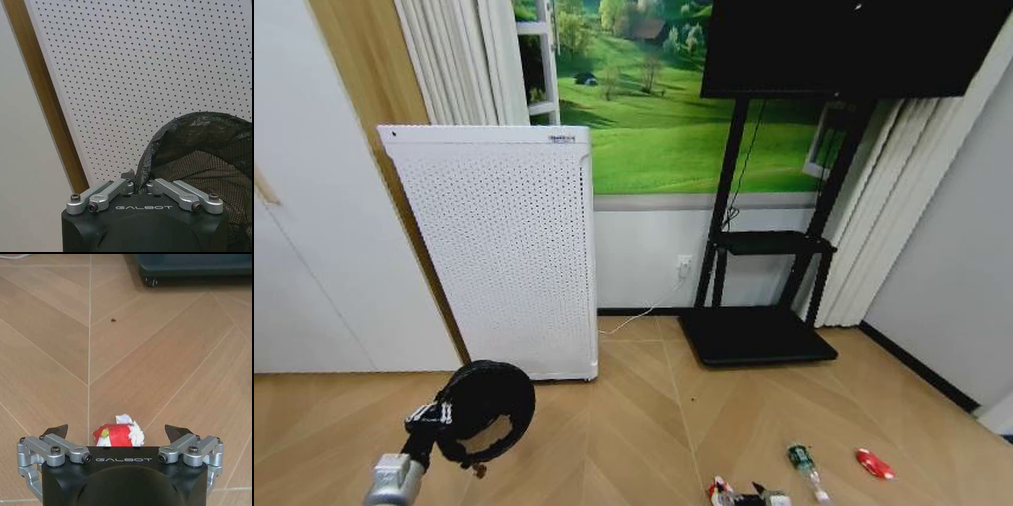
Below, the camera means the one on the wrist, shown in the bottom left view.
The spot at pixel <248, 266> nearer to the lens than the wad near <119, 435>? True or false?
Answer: false
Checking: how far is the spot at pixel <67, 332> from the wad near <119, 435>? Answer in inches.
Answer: about 13.1 in
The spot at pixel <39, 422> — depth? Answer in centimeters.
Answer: about 34.5 cm
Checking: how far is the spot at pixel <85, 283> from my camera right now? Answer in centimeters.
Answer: about 68.4 cm
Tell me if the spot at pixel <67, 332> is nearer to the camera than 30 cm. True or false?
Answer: false
